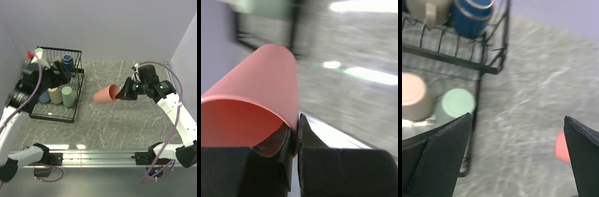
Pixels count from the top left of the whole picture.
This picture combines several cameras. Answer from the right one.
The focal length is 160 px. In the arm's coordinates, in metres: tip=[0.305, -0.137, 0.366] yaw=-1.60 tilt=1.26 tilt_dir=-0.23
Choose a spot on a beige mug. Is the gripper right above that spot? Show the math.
Beige mug: pixel (427, 10)
Where the gripper would land: (454, 140)
Gap right in the picture ≈ -0.100 m
Gap up in the picture ≈ 0.168 m
Picture right, in the arm's axes = (cos(yaw), sin(yaw)) = (cos(-1.60), sin(-1.60)) = (-0.029, -1.000)
Picture up, in the arm's axes = (-sin(yaw), cos(yaw)) = (1.000, -0.029)
Move = gap right × picture right + gap up × picture up = -0.100 × (-0.029, -1.000) + 0.168 × (1.000, -0.029) = (0.171, 0.095) m
Goal = tip + move = (0.305, -0.137) + (0.171, 0.095) = (0.476, -0.042) m
Length of the move = √(0.171² + 0.095²) = 0.196 m
Lined up (within 0.02 m)? 0.196 ≥ 0.02, so no
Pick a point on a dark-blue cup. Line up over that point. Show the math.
Dark-blue cup: pixel (471, 16)
Where the gripper would land: (454, 140)
Gap right in the picture ≈ -0.042 m, after correcting for the viewing angle (in raw pixels, the point is right of the landing spot)
Gap up in the picture ≈ 0.172 m
Picture right, in the arm's axes = (cos(yaw), sin(yaw)) = (cos(-1.60), sin(-1.60)) = (-0.029, -1.000)
Picture up, in the arm's axes = (-sin(yaw), cos(yaw)) = (1.000, -0.029)
Move = gap right × picture right + gap up × picture up = -0.042 × (-0.029, -1.000) + 0.172 × (1.000, -0.029) = (0.173, 0.037) m
Goal = tip + move = (0.305, -0.137) + (0.173, 0.037) = (0.478, -0.100) m
Length of the move = √(0.173² + 0.037²) = 0.177 m
Already lined up (within 0.02 m)? 0.177 ≥ 0.02, so no
